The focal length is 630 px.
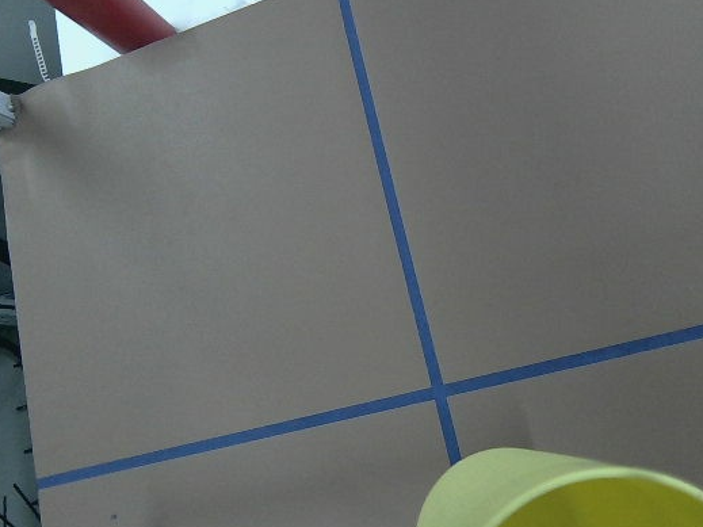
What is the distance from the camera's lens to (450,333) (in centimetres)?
51.6

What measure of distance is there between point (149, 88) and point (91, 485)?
1.264 feet

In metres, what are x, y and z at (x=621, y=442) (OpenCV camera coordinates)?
(0.202, 0.134, 0.465)

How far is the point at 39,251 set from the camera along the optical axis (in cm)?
65.2

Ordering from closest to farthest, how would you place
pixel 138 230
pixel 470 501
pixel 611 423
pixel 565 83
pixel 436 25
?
pixel 470 501 → pixel 611 423 → pixel 565 83 → pixel 436 25 → pixel 138 230

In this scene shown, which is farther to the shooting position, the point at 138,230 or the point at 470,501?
the point at 138,230

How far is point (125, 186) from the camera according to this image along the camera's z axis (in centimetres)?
63.2

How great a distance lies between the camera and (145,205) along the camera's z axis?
0.622m

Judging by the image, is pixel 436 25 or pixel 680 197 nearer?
pixel 680 197

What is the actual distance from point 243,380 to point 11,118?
37.8 centimetres

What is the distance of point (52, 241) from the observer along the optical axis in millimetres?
649

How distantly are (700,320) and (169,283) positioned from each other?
0.455 m

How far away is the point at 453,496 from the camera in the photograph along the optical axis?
0.197 metres

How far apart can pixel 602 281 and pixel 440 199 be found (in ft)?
0.480

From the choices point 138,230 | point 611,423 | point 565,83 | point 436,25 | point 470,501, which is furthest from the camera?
point 138,230

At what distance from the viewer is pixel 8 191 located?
676 millimetres

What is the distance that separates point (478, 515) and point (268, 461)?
1.341ft

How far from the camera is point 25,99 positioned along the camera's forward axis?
2.244 feet

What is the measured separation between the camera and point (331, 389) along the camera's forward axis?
540mm

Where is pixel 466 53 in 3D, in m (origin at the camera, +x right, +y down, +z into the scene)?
(0.101, -0.184, 0.545)

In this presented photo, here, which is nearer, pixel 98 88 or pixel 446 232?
pixel 446 232

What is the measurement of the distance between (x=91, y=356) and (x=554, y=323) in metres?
0.430

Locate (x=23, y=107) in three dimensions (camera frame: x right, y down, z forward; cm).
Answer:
(-34.8, -16.6, 68.4)
